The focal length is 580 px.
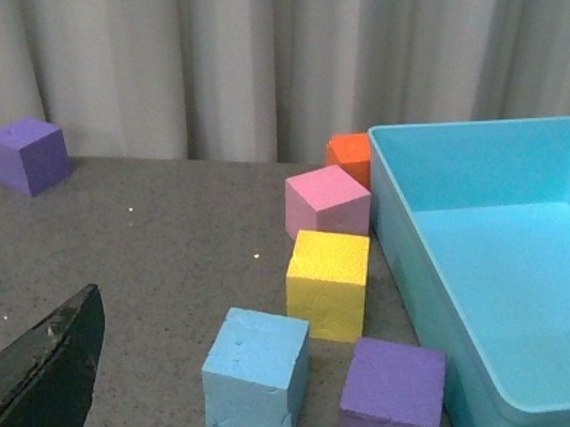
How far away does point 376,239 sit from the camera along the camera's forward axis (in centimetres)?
57.0

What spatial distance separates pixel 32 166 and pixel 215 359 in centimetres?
36.3

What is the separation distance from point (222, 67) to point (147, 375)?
1.162 ft

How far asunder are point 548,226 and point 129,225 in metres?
0.425

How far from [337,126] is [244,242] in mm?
211

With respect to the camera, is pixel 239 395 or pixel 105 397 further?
pixel 105 397

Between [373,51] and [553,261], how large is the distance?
0.293 meters

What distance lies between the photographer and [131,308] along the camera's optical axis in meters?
0.495

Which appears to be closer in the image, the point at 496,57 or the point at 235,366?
the point at 235,366

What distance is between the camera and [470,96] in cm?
66.0

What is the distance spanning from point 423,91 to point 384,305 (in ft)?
1.046

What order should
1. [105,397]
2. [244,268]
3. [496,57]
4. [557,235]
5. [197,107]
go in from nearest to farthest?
1. [105,397]
2. [244,268]
3. [557,235]
4. [496,57]
5. [197,107]

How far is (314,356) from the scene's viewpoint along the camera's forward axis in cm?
45.4

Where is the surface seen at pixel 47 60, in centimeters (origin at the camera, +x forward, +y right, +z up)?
(66.2, -27.7, 17.8)

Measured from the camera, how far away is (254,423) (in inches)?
15.16

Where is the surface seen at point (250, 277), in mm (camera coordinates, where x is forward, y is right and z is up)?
(528, -31, -57)

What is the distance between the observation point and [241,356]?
381 millimetres

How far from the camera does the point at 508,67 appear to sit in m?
0.689

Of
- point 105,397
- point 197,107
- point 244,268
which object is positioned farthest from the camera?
point 197,107

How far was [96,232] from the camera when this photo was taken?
584 millimetres

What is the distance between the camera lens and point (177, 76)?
0.665 metres

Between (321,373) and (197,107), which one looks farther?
(197,107)

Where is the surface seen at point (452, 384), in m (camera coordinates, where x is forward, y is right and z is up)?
(0.383, 0.108, -0.110)
